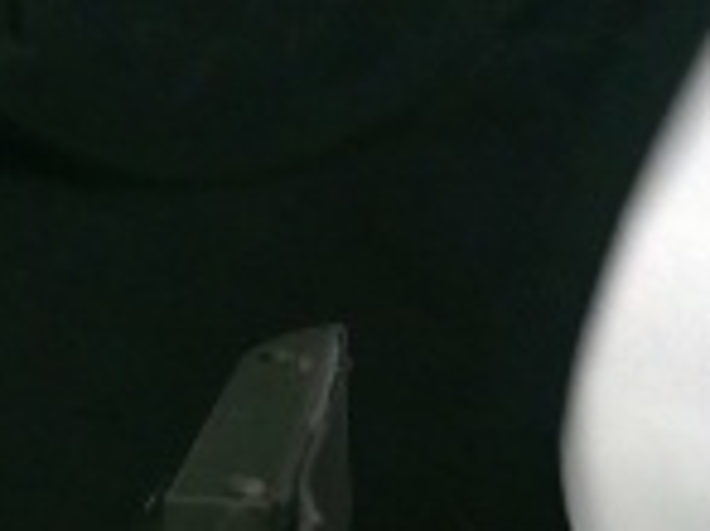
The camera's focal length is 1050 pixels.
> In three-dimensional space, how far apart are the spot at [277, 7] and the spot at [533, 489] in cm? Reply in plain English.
My estimate is 13.4 cm.
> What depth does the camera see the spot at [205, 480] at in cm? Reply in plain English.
It's 7.7 cm away.
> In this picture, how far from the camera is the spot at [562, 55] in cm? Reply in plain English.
It's 21.6 cm away.
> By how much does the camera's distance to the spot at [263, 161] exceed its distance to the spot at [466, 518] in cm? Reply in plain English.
5.8 cm behind.
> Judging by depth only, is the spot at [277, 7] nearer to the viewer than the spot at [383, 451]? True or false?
False.
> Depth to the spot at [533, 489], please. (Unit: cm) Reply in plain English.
The spot at [533, 489] sits about 16.4 cm away.
